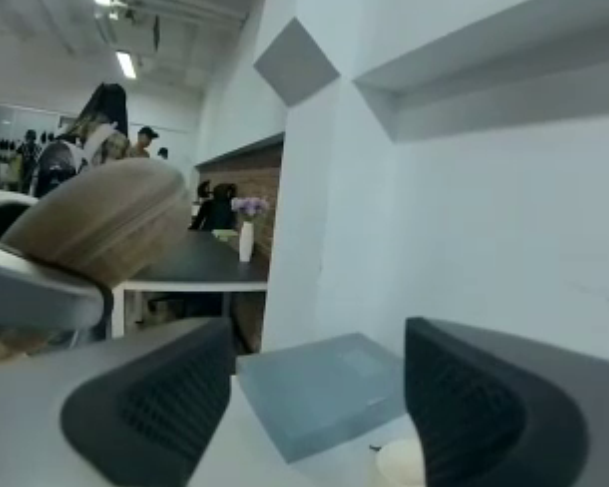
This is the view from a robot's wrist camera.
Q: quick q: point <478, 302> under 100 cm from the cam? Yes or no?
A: Yes.
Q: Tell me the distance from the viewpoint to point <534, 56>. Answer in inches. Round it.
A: 16 in.
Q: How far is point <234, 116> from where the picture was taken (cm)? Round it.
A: 232 cm.
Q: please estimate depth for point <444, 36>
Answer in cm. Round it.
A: 43 cm.
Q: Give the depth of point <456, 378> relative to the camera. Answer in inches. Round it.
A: 3 in.
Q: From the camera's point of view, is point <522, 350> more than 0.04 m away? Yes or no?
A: Yes.
